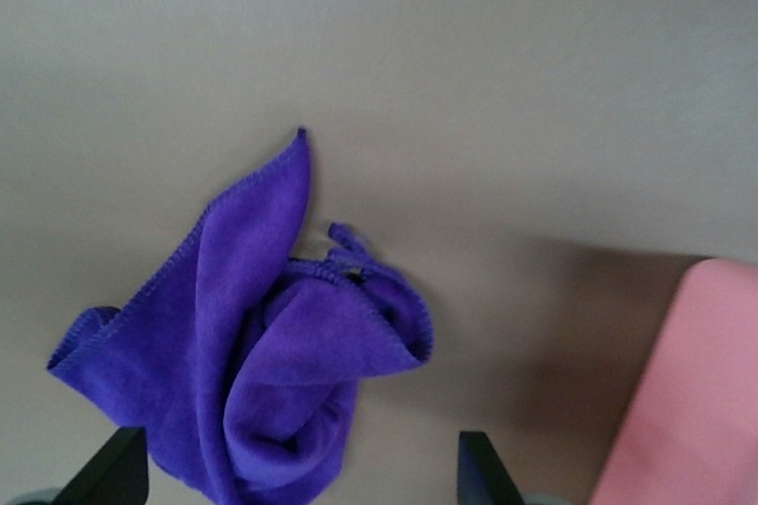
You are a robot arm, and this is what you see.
Query: Left or right: which way must the jaws travel to line up with the purple cloth at (264, 356)?
Result: left
Query: how far is the purple cloth at (264, 356) in front of gripper along the direction its pointing
I need it in mm. Number only.
Result: 78
